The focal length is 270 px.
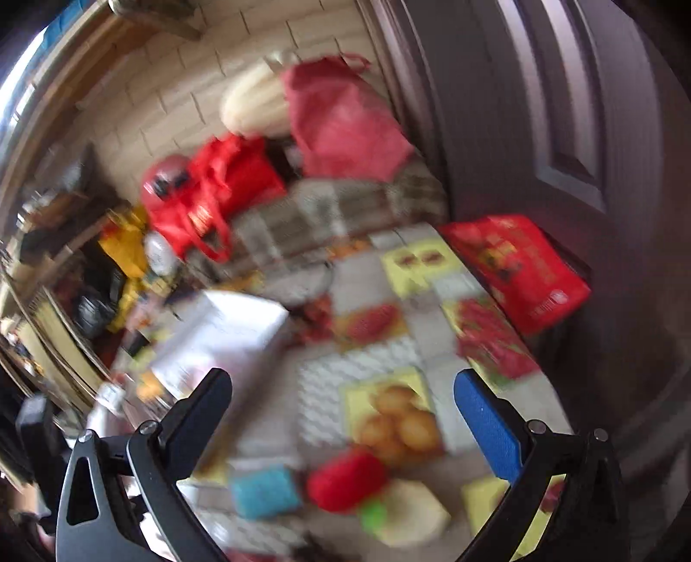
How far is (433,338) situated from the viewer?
331 millimetres

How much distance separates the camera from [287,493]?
0.668 feet

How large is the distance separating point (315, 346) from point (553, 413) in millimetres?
328

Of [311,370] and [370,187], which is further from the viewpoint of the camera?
[370,187]

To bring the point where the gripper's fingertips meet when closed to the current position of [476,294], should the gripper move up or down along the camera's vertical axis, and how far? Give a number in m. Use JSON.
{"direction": "up", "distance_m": 0.033}

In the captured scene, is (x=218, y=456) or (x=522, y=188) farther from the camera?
(x=522, y=188)

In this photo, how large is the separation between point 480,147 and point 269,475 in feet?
2.418

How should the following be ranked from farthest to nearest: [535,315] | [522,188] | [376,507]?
[522,188], [535,315], [376,507]

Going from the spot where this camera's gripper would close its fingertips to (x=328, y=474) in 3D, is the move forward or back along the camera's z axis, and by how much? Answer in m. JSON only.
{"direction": "forward", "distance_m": 0.055}

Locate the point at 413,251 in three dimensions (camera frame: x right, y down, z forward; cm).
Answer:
(13.2, -7.7, 49.1)

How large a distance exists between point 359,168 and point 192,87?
766mm

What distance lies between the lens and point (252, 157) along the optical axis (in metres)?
0.596

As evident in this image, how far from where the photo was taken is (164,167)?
2.136ft

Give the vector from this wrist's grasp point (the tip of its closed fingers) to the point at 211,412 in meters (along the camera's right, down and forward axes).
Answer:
(-0.053, 0.011, -0.041)

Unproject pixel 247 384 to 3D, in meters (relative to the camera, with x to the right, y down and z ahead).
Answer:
(-0.135, 0.129, 0.345)

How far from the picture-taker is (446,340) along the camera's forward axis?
320 millimetres

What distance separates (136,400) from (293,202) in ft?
1.882

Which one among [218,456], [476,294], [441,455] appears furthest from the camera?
[476,294]

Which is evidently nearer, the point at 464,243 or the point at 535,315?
the point at 535,315

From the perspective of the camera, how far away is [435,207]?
612 millimetres

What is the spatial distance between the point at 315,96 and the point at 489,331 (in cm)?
57.2

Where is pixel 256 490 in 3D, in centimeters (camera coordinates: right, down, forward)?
(-9.0, 20.5, 21.0)

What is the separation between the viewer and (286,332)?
41.4 centimetres

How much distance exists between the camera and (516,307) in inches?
17.96

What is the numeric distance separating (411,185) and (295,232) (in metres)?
0.313

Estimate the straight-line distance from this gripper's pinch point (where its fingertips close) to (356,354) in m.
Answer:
0.230

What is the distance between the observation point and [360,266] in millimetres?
508
